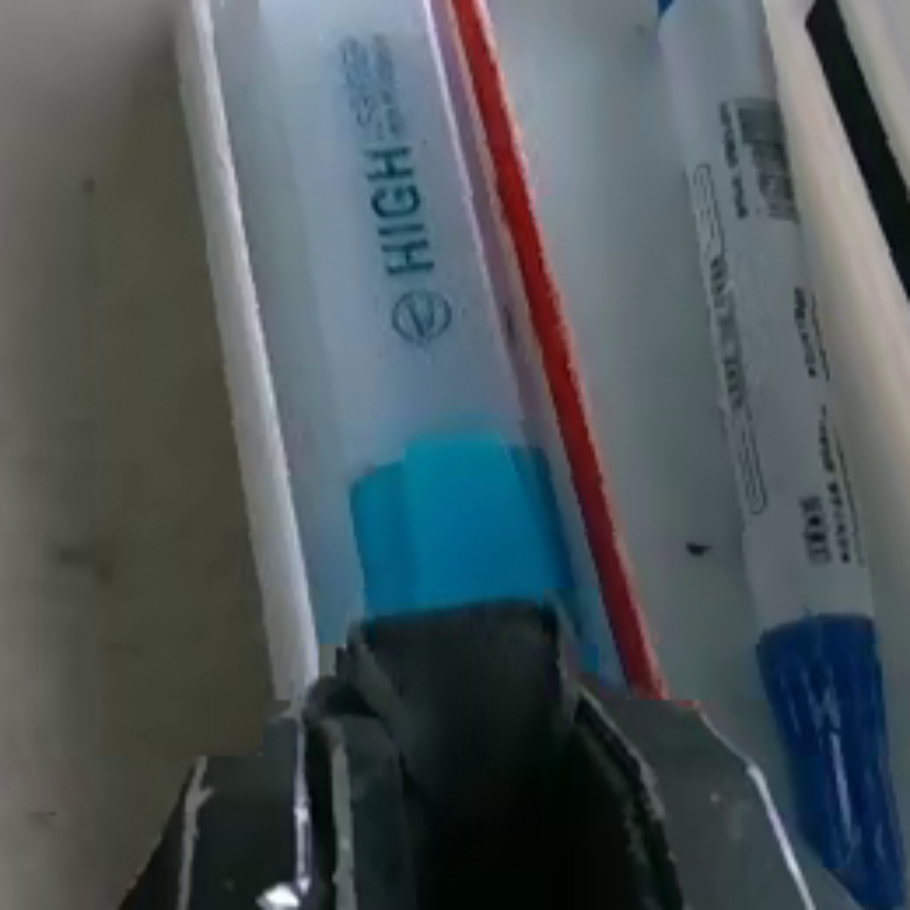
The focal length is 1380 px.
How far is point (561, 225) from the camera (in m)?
0.177
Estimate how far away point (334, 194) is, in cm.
17.2
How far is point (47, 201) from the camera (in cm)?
18.7
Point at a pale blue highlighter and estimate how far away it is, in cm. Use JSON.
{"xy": [390, 239], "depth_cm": 17.0}
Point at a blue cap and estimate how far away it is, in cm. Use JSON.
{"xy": [834, 747], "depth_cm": 15.2}
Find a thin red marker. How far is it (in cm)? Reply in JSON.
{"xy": [512, 208], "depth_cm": 17.2}
